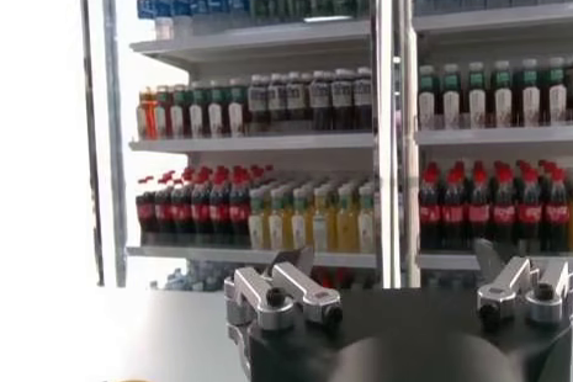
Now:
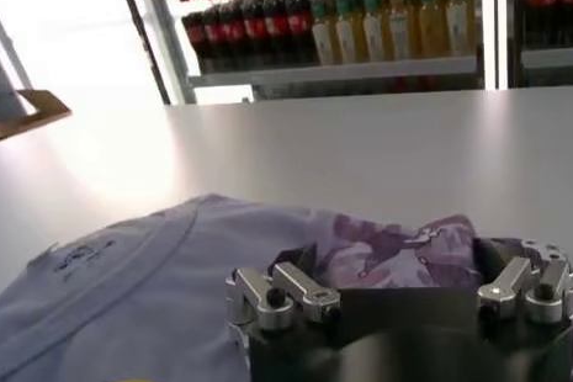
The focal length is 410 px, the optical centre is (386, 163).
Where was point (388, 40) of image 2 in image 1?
[310, 234]
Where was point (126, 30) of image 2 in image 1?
[77, 188]
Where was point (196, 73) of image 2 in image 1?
[136, 244]
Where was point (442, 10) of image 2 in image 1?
[355, 216]
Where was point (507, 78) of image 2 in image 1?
[400, 276]
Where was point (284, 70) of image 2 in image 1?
[217, 250]
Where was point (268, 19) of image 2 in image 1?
[212, 206]
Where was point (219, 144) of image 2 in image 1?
[143, 333]
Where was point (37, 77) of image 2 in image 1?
out of view
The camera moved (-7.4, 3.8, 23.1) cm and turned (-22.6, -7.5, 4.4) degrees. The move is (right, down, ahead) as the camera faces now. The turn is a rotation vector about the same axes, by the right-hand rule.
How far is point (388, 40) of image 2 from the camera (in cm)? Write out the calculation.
Same point in image 1: (310, 234)
Lens distortion: small
Corrected for the turn = (310, 234) rotated by (22.6, 7.5, -4.4) degrees = (364, 74)
Disparity in y = 74 - 40 = 34 px
Pixels from centre = 74 - 163 = -89 px
Depth = (focal length * move down - pixels from centre * move ahead) / disparity = (410 * 3.8 - (-89) * 23.1) / 34 = (1558 - (-2055.9)) / 34 = 3613.9 / 34 = 106.3 cm
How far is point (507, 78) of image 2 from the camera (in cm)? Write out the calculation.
Same point in image 1: (400, 276)
Lens distortion: small
Corrected for the turn = (400, 276) rotated by (22.6, 7.5, -4.4) degrees = (456, 108)
Disparity in x = 456 - 507 = -51 px
Pixels from centre = 456 - 386 = 70 px
Depth = (focal length * move right - pixels from centre * move ahead) / disparity = (410 * (-7.4) - 70 * 23.1) / (-51) = (-3034 - 1617) / (-51) = -4651 / (-51) = 91.2 cm
